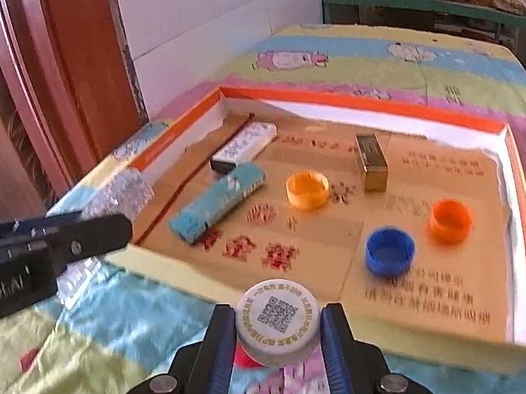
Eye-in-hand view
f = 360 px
The move from the QR code @ (278, 313) to the gold box @ (373, 167) in camera left/right, up/down and forward/back is 0.069 m right, 0.071 m up and 0.136 m forward.
Moving the QR code over to the blue cap @ (390, 249) requires a horizontal shift in the frame to the right.
toward the QR code, the camera-relative depth direction for the blue cap @ (390, 249): closer
Vertical direction in the photo, the gold box @ (373, 167) to the blue cap @ (390, 249): down.
